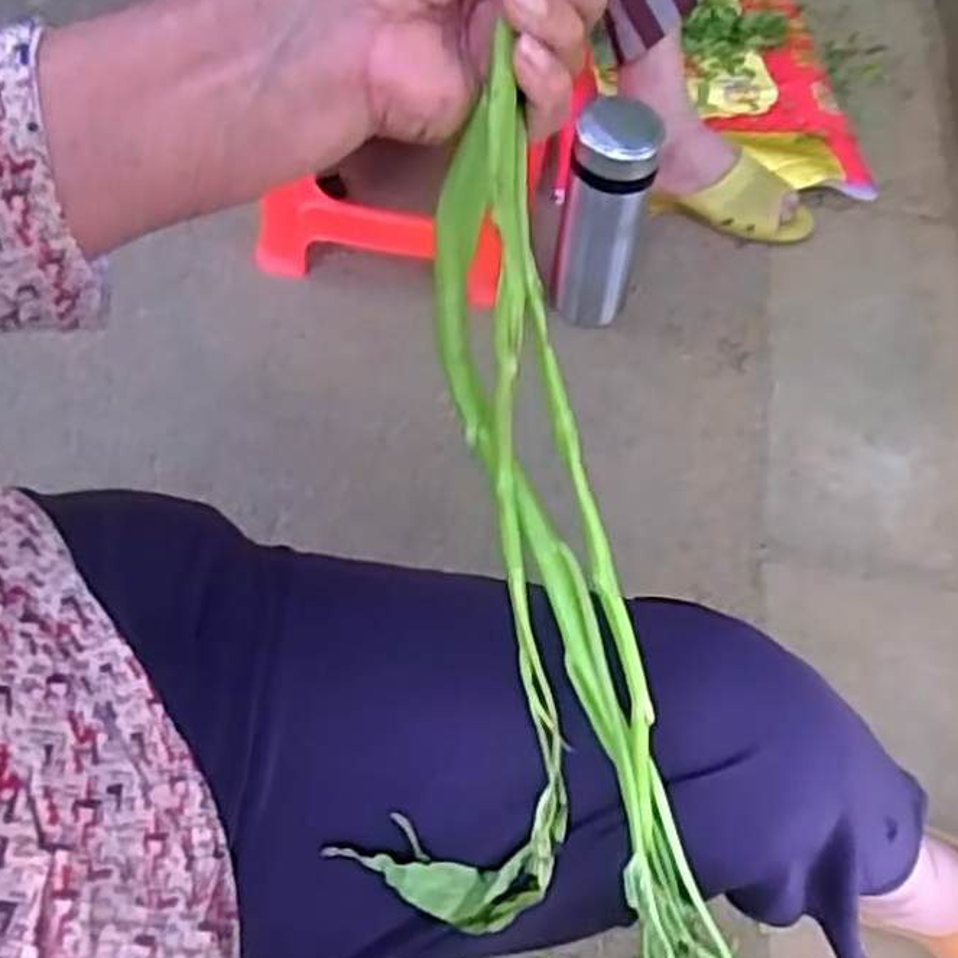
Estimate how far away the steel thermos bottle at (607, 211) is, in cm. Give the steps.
Opposite edges: (626, 98), (583, 327)
True span: about 23.0 cm
Apparent span = sqrt((626 - 583)^2 + (327 - 98)^2) = 233 px
Focal length: about 1010 px
Distance = focal length * true span / apparent span = 1010 * 23.0 / 233 = 99.7 cm
